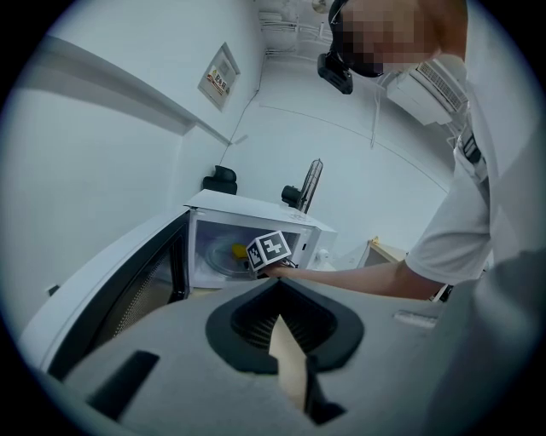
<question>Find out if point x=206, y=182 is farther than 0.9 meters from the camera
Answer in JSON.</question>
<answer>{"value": true}</answer>
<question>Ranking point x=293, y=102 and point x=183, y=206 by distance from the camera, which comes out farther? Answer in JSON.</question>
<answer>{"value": "point x=293, y=102"}</answer>
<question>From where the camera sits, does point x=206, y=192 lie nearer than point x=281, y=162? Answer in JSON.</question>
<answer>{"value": true}</answer>
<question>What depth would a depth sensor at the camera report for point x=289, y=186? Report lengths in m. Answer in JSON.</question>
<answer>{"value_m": 1.19}</answer>
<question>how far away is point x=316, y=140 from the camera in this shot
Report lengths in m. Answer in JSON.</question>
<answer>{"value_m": 1.47}</answer>
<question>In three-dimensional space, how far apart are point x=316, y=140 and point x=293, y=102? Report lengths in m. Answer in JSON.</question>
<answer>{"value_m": 0.62}</answer>
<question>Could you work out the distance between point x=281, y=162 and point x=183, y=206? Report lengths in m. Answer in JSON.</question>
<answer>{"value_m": 1.50}</answer>
